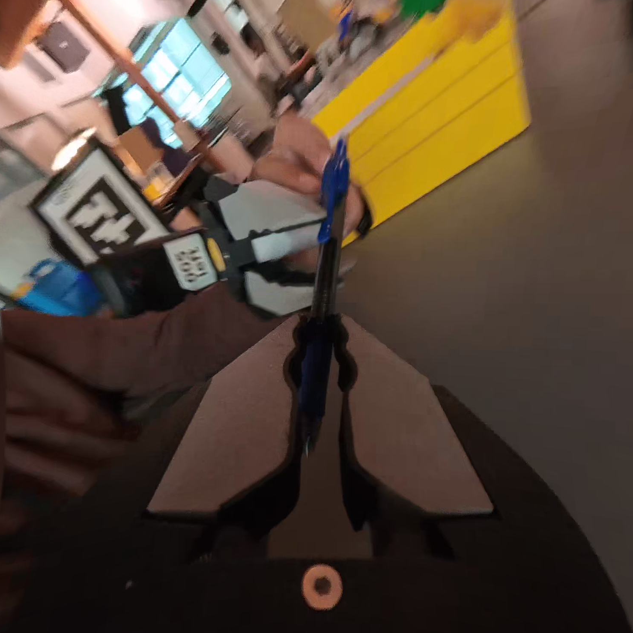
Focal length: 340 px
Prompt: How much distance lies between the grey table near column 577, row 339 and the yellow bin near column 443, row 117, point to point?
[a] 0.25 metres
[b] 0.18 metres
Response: [a] 0.25 metres

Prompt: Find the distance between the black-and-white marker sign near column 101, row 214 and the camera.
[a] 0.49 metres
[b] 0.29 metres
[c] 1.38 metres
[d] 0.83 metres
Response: [d] 0.83 metres

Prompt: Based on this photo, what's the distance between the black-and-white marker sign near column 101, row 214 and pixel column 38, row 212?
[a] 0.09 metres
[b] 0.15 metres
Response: [b] 0.15 metres

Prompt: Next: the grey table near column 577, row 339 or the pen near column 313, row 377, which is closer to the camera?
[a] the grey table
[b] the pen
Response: [b] the pen

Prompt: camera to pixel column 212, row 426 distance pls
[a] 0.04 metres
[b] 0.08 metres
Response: [b] 0.08 metres

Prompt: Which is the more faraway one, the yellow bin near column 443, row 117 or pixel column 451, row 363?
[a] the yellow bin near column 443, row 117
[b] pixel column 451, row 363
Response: [a] the yellow bin near column 443, row 117

